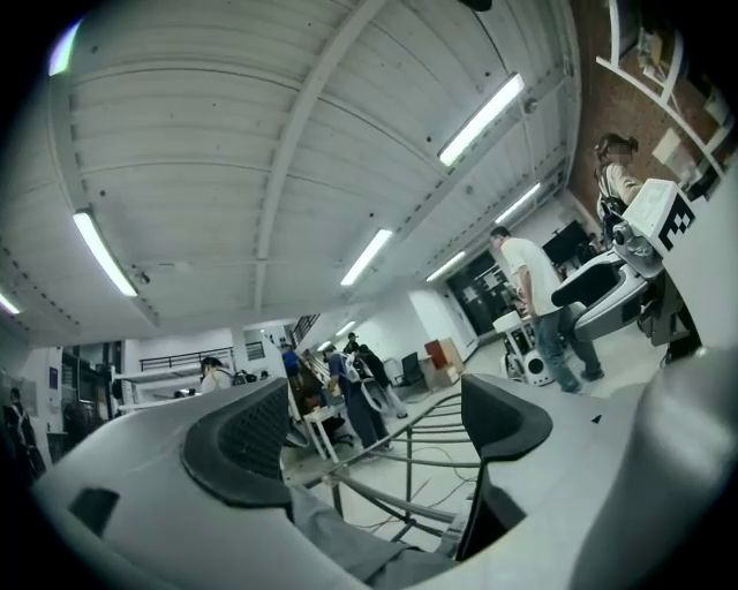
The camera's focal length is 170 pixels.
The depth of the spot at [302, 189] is 155.1 cm.
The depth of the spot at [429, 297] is 487.4 cm.
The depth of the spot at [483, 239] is 396.9 cm.
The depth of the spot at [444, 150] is 129.1 cm.
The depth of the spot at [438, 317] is 465.4 cm.
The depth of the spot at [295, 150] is 117.9 cm.
